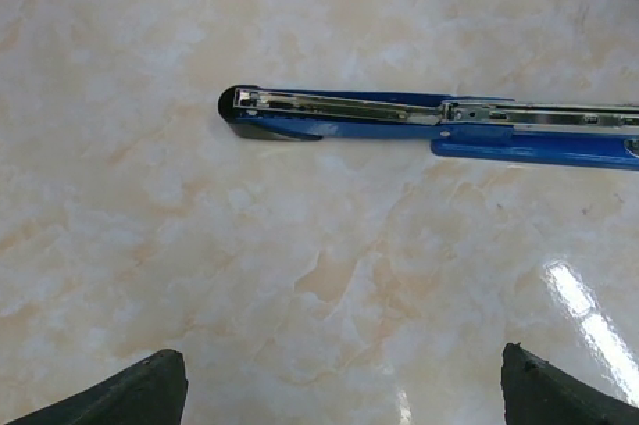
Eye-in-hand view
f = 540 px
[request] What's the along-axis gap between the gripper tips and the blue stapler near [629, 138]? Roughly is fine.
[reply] 209 mm in the pointing direction.
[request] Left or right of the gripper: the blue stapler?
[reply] My answer: right.
